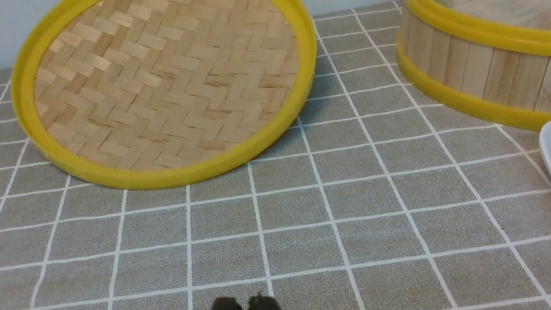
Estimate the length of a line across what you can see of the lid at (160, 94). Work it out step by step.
Actual span ~ 25.3 cm
Edges: (11, 94), (308, 94)
Apparent span = 308 - 11 = 297 px
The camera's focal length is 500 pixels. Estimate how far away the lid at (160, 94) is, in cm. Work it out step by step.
Depth = focal length * actual span / apparent span = 500 * 25.3 / 297 = 42.6 cm
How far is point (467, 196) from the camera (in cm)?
33.1
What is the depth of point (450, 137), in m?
0.38
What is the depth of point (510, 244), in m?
0.30
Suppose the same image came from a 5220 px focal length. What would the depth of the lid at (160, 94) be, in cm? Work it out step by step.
Depth = focal length * actual span / apparent span = 5220 * 25.3 / 297 = 444.7 cm
